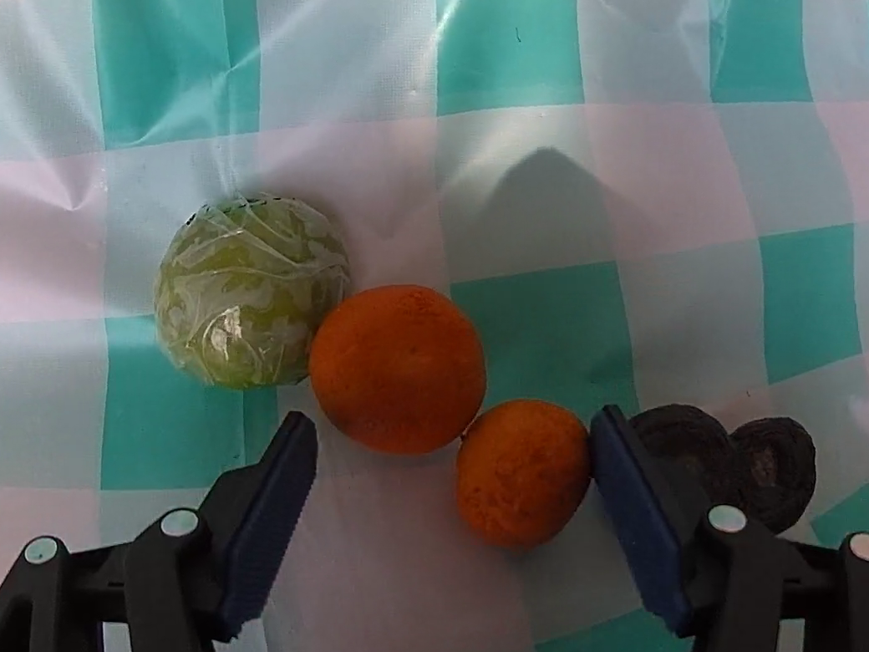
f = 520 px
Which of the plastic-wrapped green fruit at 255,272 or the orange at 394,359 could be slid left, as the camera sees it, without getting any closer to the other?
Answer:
the plastic-wrapped green fruit
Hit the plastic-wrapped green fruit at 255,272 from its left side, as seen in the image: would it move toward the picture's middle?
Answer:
yes
